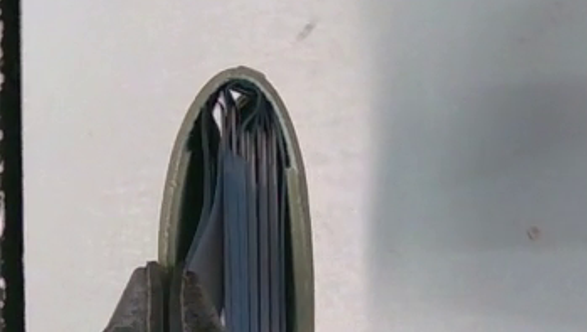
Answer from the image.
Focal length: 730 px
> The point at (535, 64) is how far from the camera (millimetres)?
262 mm.
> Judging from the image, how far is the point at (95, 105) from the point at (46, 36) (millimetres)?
54 mm.
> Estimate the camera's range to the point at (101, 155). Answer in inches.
13.6 in.
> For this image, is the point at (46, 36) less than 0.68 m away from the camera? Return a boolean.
True
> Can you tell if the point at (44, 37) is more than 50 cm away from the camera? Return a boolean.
False
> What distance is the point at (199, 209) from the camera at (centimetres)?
14.1 cm.
